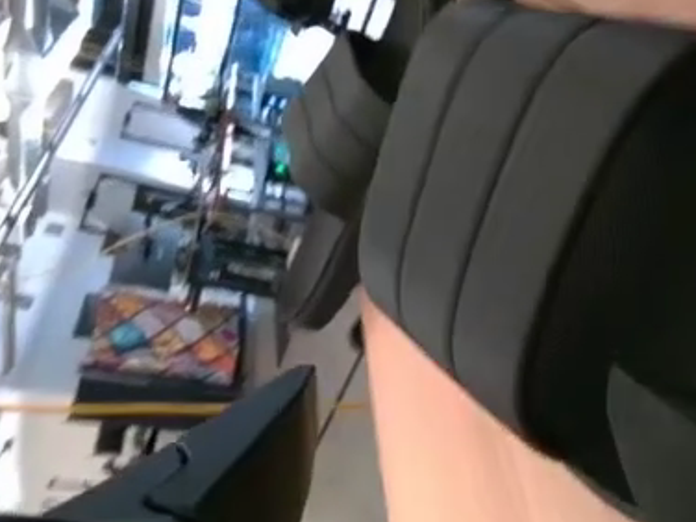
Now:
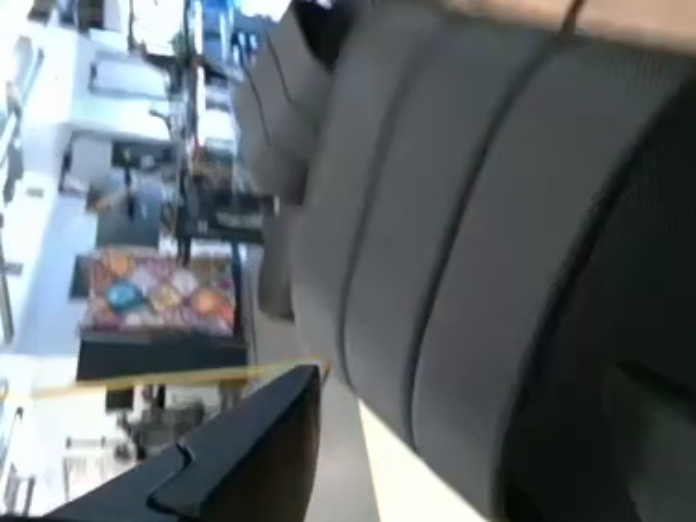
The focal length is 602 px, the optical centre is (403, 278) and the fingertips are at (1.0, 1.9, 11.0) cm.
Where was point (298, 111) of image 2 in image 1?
[344, 125]
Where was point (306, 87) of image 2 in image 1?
[353, 107]
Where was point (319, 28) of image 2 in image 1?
[367, 58]
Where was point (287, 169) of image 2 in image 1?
[333, 180]
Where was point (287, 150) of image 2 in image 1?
[333, 164]
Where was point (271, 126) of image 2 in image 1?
[319, 142]
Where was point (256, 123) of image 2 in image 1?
[303, 141]
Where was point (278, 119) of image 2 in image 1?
[326, 134]
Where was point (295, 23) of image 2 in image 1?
[348, 49]
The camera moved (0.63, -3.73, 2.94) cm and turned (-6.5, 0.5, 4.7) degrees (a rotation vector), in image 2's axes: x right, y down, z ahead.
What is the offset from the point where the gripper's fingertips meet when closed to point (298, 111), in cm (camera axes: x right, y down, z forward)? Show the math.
Same point in image 1: (344, 125)
Lens distortion: small
Corrected for the turn = (344, 125) rotated by (6.5, -0.5, -4.7) degrees = (321, 56)
Parallax in y = 56 - 111 = -55 px
Pixels from centre = 56 - 278 = -222 px
Depth = (focal length · move down - pixels from centre · move ahead) / parallax = (602 · (-3.73) - (-222) · 2.94) / (-55) = (-2245.46 - (-652.68)) / (-55) = -1592.78 / (-55) = 29.0 cm
Right of the camera = (x - centre x) · depth / focal length = (298 - 403) · 29.0 / 602 = -5.1 cm
Down from the camera = (y - centre y) · depth / focal length = (111 - 278) · 29.0 / 602 = -8.0 cm
From the fingertips = (right, down, depth) - fingertips = (-5.1, -8.0, 29.0) - (1.0, 1.9, 11.0) = (-6.1, -9.9, 18.0) cm
Would the fingertips close on that exact spot? no
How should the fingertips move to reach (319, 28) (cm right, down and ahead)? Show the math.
Same point in image 1: (367, 58)
Lens distortion: small
Corrected for the turn = (367, 58) rotated by (6.5, -0.5, -4.7) degrees = (338, -19)
Parallax in y = -19 - 28 = -47 px
Pixels from centre = -19 - 278 = -297 px
Depth = (focal length · move down - pixels from centre · move ahead) / parallax = (602 · (-3.73) - (-297) · 2.94) / (-47) = (-2245.46 - (-873.18)) / (-47) = -1372.28 / (-47) = 29.2 cm
Right of the camera = (x - centre x) · depth / focal length = (319 - 403) · 29.2 / 602 = -4.1 cm
Down from the camera = (y - centre y) · depth / focal length = (28 - 278) · 29.2 / 602 = -12.1 cm
From the fingertips = (right, down, depth) - fingertips = (-4.1, -12.1, 29.2) - (1.0, 1.9, 11.0) = (-5.1, -14.0, 18.2) cm
Would the fingertips close on that exact spot? no
